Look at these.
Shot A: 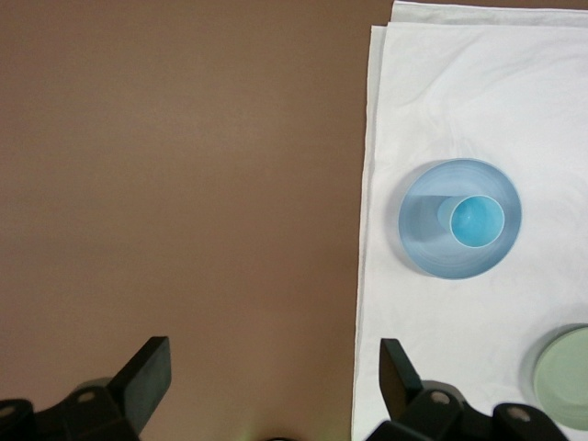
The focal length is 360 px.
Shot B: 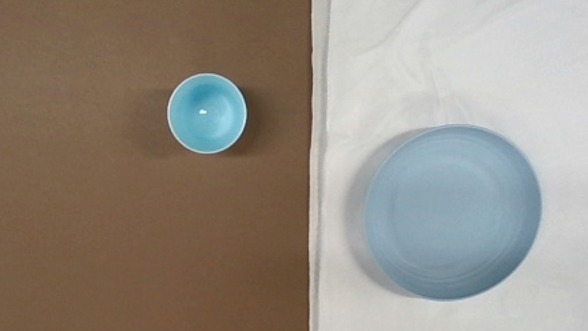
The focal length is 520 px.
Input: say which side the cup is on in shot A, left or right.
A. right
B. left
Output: A.
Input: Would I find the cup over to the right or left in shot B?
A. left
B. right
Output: A.
